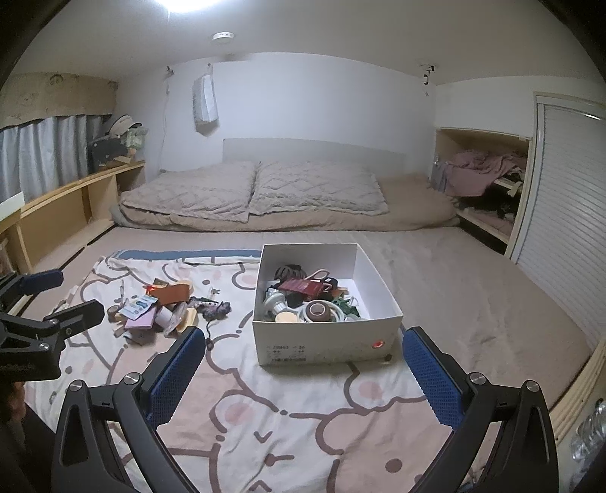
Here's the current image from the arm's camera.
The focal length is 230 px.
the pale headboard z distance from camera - 51.2 inches
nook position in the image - [484, 178]
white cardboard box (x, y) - [322, 341]
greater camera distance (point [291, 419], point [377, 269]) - point [377, 269]
